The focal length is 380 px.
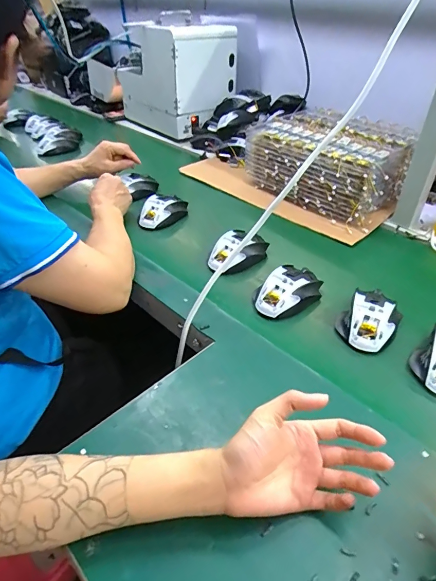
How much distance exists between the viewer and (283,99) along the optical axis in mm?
1016

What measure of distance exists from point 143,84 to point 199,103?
175mm

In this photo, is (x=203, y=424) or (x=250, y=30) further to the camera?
(x=250, y=30)

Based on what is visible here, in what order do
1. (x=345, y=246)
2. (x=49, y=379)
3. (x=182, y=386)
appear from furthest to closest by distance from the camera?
(x=345, y=246) > (x=49, y=379) > (x=182, y=386)

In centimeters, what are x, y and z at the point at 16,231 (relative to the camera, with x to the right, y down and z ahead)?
(-22.5, -6.6, 42.9)

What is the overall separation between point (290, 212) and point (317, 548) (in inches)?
23.44

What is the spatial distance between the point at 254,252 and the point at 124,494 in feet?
1.380

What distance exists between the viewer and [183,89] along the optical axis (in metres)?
0.991

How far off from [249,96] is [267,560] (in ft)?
3.481

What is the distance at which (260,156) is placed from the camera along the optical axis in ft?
2.699

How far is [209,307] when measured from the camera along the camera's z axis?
532 mm

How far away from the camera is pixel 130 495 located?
1.001 ft

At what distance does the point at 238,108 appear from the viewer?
102.6 centimetres

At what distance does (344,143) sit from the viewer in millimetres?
755

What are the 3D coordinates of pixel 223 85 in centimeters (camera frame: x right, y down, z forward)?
(1.6, -55.9, 104.7)

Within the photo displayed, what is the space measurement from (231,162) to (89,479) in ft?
2.693

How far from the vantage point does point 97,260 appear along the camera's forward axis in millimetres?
501

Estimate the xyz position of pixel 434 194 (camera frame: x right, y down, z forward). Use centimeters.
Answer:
(45.5, -20.2, 80.7)

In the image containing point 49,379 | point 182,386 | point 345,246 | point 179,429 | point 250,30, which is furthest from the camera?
point 250,30

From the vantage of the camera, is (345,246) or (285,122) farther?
(285,122)

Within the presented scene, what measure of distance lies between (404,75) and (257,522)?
35.91 inches

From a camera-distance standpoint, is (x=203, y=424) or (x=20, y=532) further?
(x=203, y=424)

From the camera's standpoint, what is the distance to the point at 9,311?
56.4 cm
